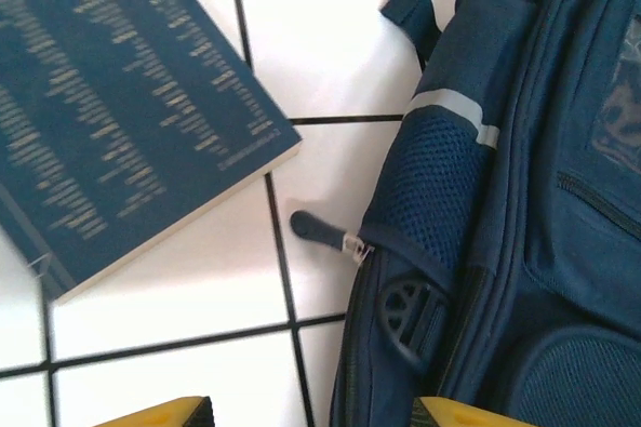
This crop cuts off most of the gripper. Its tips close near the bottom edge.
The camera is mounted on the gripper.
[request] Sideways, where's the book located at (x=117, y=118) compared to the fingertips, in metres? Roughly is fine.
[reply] left 0.08 metres
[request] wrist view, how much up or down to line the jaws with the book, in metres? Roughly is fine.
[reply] up 0.05 metres
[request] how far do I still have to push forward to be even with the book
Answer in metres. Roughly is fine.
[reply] 0.12 metres
